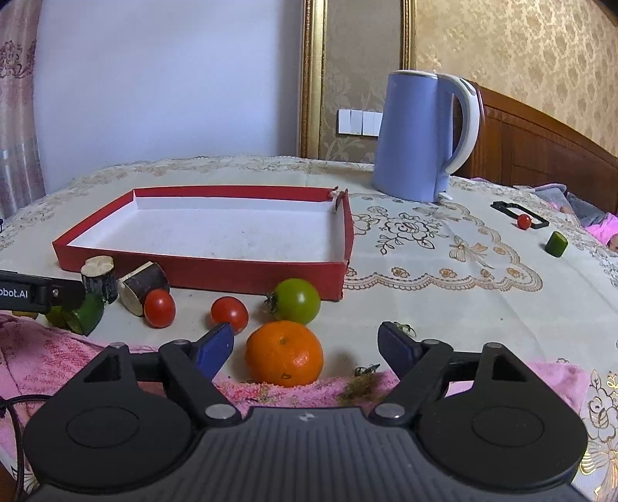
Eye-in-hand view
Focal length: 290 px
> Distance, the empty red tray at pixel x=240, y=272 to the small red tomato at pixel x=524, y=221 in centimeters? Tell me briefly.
Roughly 46.6 centimeters in a straight line.
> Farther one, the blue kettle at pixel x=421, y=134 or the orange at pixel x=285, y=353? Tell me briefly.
I'd go with the blue kettle.
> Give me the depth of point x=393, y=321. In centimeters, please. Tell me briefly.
Point x=393, y=321 sits about 21.0 centimeters away.
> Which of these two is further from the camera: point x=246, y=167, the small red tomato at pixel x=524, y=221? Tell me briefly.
Point x=246, y=167 is farther.
